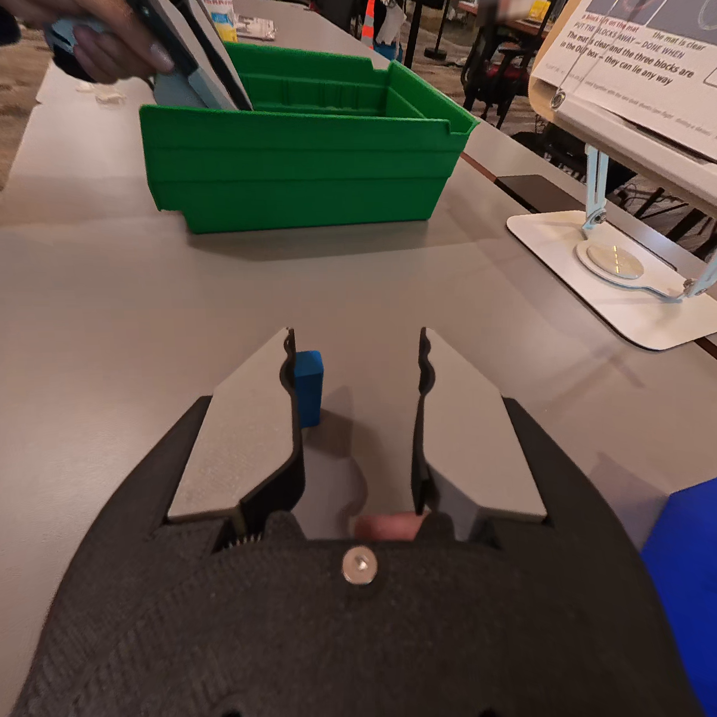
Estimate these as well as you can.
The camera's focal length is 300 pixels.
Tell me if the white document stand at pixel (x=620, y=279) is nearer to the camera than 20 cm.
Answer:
No.
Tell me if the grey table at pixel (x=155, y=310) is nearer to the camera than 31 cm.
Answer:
Yes.
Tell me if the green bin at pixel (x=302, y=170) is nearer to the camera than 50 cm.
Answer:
Yes.
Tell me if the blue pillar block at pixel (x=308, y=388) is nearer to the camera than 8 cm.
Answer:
No.
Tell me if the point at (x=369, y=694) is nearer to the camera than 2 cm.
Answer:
No.
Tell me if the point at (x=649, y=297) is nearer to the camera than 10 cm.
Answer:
No.
